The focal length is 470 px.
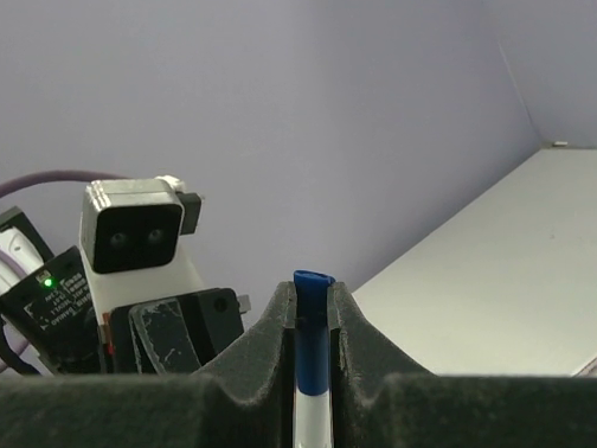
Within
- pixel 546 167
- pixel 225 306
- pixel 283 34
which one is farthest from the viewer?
pixel 546 167

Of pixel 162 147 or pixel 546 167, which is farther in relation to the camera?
pixel 546 167

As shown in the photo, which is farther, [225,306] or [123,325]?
[225,306]

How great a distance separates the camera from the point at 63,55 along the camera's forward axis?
2.193ft

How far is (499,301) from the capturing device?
568 millimetres

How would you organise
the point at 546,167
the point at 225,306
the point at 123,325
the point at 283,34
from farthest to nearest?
1. the point at 546,167
2. the point at 283,34
3. the point at 225,306
4. the point at 123,325

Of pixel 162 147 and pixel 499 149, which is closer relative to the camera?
pixel 162 147

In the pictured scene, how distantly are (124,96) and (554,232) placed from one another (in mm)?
643

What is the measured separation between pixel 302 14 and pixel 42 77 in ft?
1.295

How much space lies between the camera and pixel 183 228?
0.240 metres

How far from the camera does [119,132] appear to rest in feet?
2.307

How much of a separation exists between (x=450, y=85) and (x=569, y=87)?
194 mm

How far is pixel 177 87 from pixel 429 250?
0.482 m

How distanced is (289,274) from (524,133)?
1.750 feet

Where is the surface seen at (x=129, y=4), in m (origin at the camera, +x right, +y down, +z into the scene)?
(-0.241, -0.313, 0.680)

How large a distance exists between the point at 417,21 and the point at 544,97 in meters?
0.271

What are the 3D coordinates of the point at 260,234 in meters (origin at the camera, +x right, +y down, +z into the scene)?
(-0.064, 0.017, 0.787)

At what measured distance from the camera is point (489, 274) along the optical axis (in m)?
0.629

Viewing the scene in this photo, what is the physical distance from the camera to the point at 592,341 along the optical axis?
437 millimetres

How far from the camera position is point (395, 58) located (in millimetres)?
799

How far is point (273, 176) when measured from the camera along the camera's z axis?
0.776 metres

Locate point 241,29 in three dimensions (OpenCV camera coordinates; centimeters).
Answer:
(-8.8, -29.8, 72.6)

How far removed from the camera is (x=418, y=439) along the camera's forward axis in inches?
1.23
